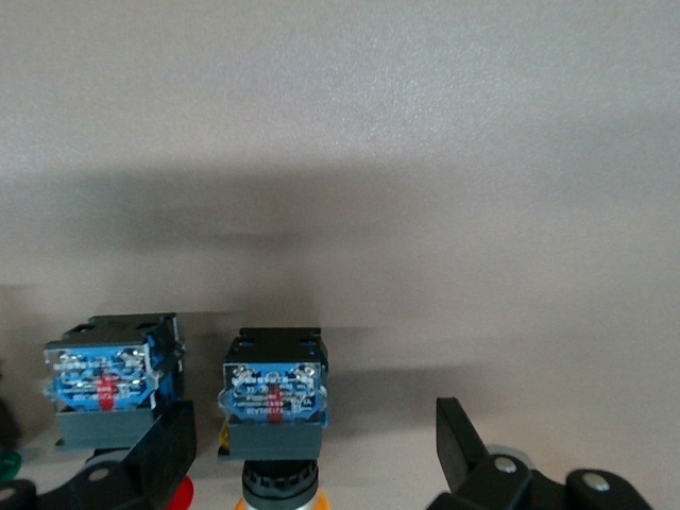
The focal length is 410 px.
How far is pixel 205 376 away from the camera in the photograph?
169 millimetres

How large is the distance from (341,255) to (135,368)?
82 millimetres

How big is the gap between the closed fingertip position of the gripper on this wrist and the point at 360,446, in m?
0.032

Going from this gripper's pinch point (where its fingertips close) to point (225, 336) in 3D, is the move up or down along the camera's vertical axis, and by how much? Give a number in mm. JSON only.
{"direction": "up", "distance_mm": 28}

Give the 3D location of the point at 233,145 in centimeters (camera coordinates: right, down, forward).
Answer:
(-3.8, -3.9, 14.4)

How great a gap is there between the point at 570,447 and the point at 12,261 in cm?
24.1

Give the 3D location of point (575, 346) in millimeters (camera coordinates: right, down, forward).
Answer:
(96, 37, 168)

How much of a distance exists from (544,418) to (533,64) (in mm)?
142

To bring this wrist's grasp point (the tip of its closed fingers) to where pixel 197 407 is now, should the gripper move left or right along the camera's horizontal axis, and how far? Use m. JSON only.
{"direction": "left", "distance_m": 0.050}

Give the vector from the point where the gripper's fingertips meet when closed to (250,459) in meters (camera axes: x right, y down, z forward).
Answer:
(-0.022, 0.013, -0.018)

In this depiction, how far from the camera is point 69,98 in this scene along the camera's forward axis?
0.139 m

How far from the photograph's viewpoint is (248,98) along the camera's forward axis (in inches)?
5.54

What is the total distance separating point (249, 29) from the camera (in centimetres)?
13.5

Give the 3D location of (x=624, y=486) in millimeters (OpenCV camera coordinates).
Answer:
(65, 53, 94)

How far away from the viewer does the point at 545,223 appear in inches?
6.10

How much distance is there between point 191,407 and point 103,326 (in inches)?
1.72

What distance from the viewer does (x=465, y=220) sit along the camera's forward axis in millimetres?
154

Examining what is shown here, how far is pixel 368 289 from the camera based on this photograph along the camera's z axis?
6.28 inches

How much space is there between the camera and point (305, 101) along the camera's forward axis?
0.141 metres

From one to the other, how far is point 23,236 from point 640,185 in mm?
229

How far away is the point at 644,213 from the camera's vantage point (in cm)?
15.5

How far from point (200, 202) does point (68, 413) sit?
0.085m
